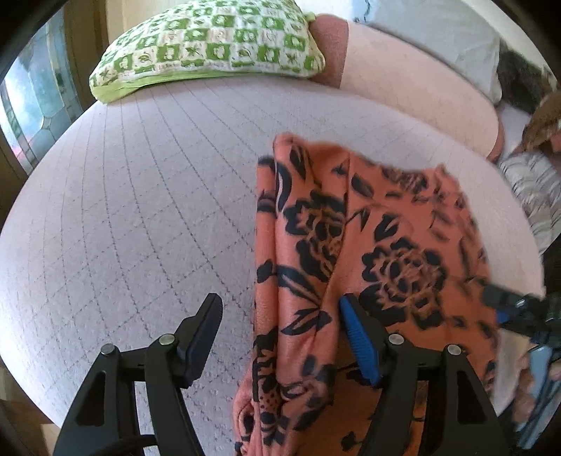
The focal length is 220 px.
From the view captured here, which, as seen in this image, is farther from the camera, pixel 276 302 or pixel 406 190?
pixel 406 190

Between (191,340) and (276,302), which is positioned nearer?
(191,340)

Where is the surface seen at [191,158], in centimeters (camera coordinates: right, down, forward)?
(-10.3, -9.1, 22.1)

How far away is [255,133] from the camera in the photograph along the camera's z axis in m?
0.260

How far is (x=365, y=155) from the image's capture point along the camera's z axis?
27.1cm

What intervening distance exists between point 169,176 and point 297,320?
0.640 feet

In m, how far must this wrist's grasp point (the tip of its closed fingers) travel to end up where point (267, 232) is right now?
0.039

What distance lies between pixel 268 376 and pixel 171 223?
0.484 feet

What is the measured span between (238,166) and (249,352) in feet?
0.599

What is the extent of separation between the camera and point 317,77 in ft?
1.451

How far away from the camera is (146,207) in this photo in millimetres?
178

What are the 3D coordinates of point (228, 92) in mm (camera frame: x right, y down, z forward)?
(-96, -268, 325)

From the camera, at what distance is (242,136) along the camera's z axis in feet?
0.830

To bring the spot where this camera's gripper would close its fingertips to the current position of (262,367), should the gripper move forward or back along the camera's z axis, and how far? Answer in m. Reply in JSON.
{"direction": "back", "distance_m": 0.036}

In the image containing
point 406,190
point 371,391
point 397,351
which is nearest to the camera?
point 397,351

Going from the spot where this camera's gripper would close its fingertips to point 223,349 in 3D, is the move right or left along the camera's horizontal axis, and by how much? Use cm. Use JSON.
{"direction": "left", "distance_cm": 3.9}

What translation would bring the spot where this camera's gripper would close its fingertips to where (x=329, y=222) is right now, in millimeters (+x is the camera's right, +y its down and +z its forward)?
(32, -45, 7)

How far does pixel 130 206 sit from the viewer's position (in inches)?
6.92

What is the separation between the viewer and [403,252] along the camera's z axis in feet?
0.450

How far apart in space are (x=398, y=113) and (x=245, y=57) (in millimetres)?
396

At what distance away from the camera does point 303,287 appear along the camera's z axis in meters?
0.108

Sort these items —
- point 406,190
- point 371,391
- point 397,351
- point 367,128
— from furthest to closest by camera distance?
point 367,128 > point 406,190 > point 371,391 > point 397,351

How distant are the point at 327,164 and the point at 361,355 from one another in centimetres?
14.7

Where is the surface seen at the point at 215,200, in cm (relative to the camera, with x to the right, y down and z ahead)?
(-6.1, -3.5, 19.4)

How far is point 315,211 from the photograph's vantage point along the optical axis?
0.134 m

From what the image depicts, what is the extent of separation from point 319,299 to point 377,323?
33 mm
